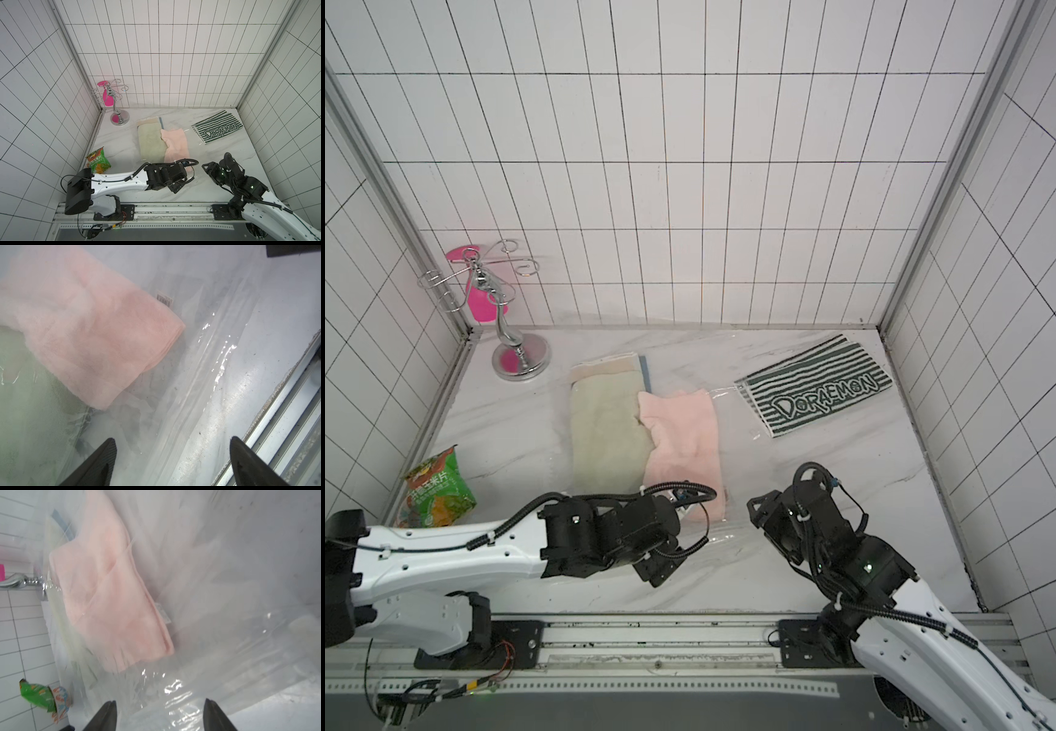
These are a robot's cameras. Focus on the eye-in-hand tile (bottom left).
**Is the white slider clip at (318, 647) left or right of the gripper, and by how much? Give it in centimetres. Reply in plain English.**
The off-center distance of the white slider clip at (318, 647) from the gripper centerline is 12 cm right.

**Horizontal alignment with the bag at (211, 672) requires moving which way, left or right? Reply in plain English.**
Measured against the claw, the bag at (211, 672) lies right.

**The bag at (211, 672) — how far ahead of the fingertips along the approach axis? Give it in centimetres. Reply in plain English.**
Depth-wise, along the approach, the bag at (211, 672) lies in front of the fingers by 8 cm.

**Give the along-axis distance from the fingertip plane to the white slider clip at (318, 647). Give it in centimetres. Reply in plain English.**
Measured along the approach axis, the fingertips are short of the white slider clip at (318, 647) by 4 cm.

